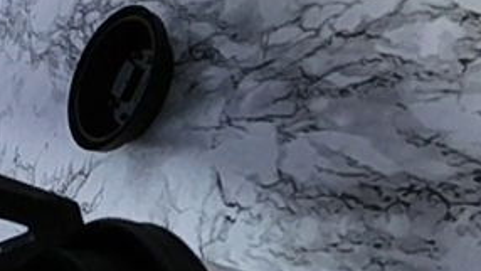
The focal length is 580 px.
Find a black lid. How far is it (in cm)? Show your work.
Position in the image: (123, 76)
Endpoints: (94, 151), (150, 11)
Apparent size = √((150 - 94)² + (151 - 11)²) = 151 px
True size ≈ 8.7 cm
Depth = focal length · true size / apparent size = 580 · 8.7 / 151 = 33.4 cm
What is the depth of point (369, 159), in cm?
22.1
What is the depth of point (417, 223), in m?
0.203
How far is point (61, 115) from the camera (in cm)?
40.4
